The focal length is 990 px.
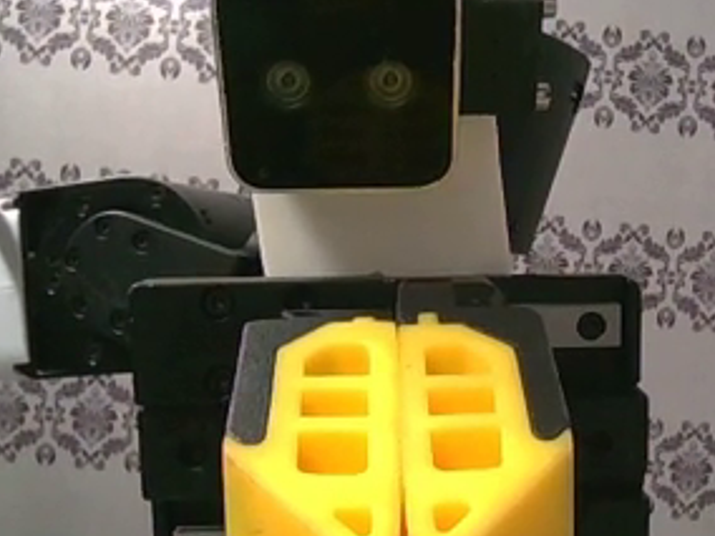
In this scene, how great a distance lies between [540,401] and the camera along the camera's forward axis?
0.488 ft

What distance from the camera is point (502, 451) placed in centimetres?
13.8

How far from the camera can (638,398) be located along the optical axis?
0.644 feet

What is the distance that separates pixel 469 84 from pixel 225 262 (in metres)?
0.12

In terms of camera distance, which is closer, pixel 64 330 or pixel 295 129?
pixel 295 129

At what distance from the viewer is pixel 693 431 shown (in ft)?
2.25

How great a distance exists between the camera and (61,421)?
68.6 cm

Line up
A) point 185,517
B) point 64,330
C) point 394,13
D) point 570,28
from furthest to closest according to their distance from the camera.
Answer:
point 570,28, point 64,330, point 185,517, point 394,13

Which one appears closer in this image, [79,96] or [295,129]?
[295,129]

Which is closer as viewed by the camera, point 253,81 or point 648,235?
point 253,81

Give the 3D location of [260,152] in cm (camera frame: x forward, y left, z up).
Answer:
(18.5, 1.7, 2.1)

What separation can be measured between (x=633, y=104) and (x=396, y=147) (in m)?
0.54

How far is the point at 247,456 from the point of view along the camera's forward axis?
0.14 meters

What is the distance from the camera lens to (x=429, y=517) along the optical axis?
0.12 m

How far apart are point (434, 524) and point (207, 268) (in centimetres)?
16.8

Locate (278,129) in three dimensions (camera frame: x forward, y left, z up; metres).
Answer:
(0.183, 0.014, 0.025)

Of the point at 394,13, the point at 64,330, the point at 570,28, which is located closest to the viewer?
the point at 394,13

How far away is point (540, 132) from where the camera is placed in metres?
0.26

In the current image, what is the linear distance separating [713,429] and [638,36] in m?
0.28

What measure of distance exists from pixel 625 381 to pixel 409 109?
72 millimetres

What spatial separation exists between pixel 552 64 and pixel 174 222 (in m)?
0.12

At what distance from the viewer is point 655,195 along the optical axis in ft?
2.24

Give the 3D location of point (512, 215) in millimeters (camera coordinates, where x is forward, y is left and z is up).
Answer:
(262, -41, 14)
